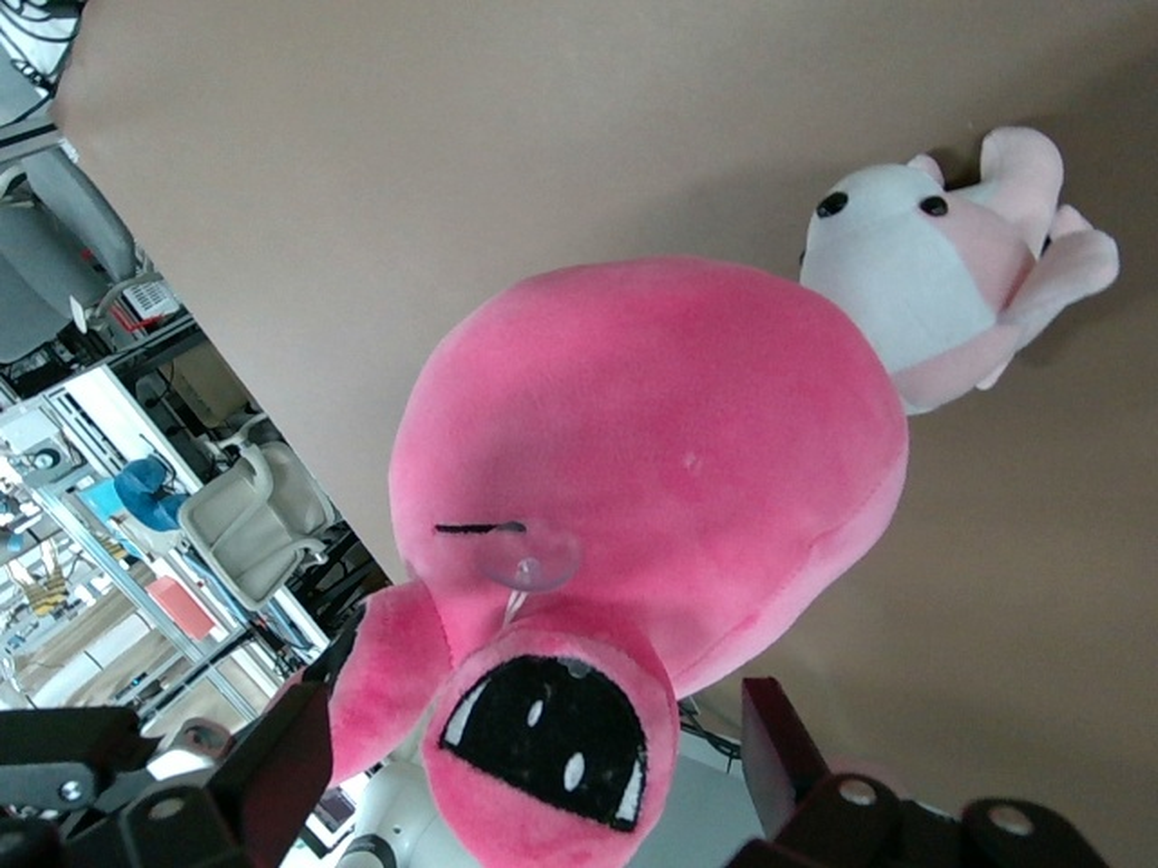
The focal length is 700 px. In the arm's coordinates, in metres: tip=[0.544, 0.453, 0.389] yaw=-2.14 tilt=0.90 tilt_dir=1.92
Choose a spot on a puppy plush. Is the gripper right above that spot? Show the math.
Puppy plush: pixel (932, 272)
Spot straight below the gripper: (537, 691)
Gap right in the picture ≈ 0.017 m
Gap up in the picture ≈ 0.001 m
Picture right, in the arm's axes = (cos(yaw), sin(yaw)) = (cos(-2.14), sin(-2.14)) = (-0.539, -0.842)
Picture up, in the arm's axes = (-sin(yaw), cos(yaw)) = (0.842, -0.539)
Move = gap right · picture right + gap up · picture up = 0.017 · (-0.539, -0.842) + 0.001 · (0.842, -0.539) = (-0.008, -0.015) m
New position = tip + move = (0.544, 0.453) + (-0.008, -0.015) = (0.536, 0.438) m
Length of the move = √((-0.008)² + (-0.015)²) = 0.017 m
Lined up (within 0.02 m)? 0.017 < 0.02, so yes
